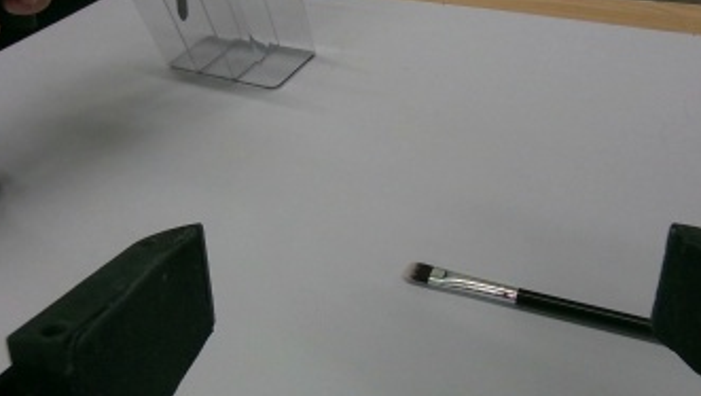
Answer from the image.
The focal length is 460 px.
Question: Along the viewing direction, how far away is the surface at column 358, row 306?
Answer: 214 mm

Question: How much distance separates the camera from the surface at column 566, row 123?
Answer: 275 mm

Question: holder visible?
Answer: Yes

